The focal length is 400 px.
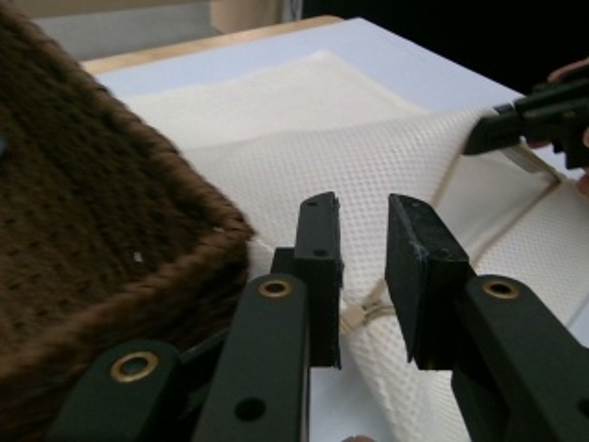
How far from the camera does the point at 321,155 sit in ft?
0.758

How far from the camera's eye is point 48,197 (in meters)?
0.281

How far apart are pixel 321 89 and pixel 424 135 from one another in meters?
0.212

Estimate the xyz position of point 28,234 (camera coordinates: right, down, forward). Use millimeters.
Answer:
(-165, 9, 260)

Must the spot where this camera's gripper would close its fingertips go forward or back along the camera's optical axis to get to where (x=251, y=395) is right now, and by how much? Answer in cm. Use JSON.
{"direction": "back", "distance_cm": 6.0}

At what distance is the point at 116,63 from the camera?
43.2 cm

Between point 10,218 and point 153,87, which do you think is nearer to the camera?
point 10,218

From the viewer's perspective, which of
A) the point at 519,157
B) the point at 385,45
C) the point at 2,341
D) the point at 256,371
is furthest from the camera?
the point at 385,45

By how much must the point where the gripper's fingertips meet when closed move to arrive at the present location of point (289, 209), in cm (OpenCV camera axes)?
(-2.0, -1.4, 10.5)

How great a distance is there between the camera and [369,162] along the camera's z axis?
22.6 centimetres

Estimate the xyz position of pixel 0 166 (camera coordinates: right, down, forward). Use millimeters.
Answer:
(-209, -39, 299)

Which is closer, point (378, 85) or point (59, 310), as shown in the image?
point (59, 310)

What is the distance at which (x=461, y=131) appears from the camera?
0.250 metres

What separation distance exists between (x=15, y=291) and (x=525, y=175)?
15.07 inches

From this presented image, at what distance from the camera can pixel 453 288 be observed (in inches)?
2.91

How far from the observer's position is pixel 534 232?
0.963 feet

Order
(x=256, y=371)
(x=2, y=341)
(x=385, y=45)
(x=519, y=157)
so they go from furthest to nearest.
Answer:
(x=385, y=45) → (x=519, y=157) → (x=2, y=341) → (x=256, y=371)

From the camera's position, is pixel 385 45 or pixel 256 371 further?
pixel 385 45

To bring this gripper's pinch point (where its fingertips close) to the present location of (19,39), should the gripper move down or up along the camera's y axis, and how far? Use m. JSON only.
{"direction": "up", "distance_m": 0.115}

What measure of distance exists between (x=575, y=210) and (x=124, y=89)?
1.382 feet

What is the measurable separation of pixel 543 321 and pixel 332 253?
0.131ft

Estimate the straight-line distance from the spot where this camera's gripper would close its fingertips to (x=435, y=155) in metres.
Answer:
0.150

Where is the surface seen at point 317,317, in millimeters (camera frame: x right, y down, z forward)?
(5, 20, 83)

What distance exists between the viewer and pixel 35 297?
0.757ft

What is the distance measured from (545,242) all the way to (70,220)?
0.336m

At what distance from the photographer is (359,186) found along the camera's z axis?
0.220m
